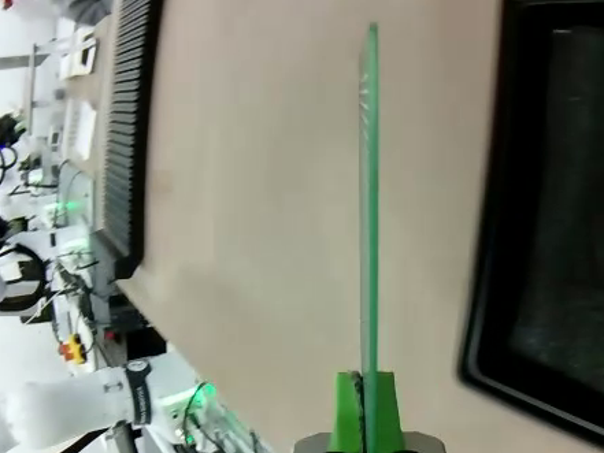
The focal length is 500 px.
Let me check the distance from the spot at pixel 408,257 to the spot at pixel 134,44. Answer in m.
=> 0.569 m
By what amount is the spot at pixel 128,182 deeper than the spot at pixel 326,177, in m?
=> 0.349 m
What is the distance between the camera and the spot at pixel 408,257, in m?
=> 0.284 m
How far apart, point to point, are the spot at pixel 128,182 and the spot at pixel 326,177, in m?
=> 0.445 m
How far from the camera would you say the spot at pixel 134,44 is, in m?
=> 0.665 m
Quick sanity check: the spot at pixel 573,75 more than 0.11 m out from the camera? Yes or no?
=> yes
